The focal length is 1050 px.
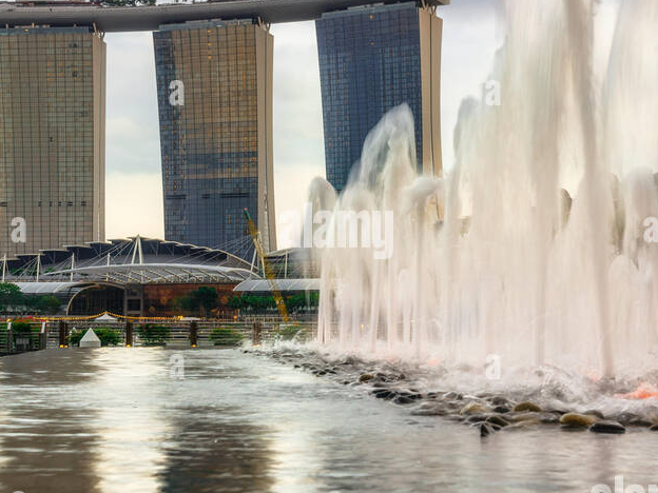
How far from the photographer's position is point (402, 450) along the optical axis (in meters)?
8.17

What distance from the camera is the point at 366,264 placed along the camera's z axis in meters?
34.8

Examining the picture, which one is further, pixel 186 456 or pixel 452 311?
pixel 452 311

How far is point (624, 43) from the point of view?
1500 centimetres

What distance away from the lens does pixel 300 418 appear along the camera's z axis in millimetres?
10927

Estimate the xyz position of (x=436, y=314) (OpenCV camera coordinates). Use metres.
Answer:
(3.36, 2.14, 32.89)

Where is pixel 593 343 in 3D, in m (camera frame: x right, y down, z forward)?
(4.76, 1.76, 18.86)

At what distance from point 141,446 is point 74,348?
91.9ft

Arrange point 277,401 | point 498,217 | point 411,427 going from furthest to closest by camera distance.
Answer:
point 498,217 → point 277,401 → point 411,427

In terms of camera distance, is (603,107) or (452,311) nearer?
(603,107)

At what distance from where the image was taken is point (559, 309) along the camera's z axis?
20891 millimetres

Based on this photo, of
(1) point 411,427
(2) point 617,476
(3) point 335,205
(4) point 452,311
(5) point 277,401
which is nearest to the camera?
(2) point 617,476

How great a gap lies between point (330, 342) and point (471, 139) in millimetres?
14687

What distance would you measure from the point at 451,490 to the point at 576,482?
85 centimetres

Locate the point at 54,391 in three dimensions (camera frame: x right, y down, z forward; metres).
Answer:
(-3.93, 2.08, 15.03)

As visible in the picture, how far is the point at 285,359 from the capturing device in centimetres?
2582

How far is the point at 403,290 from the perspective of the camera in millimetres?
31568

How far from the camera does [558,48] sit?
15.1m

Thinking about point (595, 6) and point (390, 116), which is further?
point (390, 116)

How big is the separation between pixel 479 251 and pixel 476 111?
3141 millimetres

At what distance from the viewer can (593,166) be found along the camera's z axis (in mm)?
14384

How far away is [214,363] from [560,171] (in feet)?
36.7

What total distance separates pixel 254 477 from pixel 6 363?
17644 millimetres
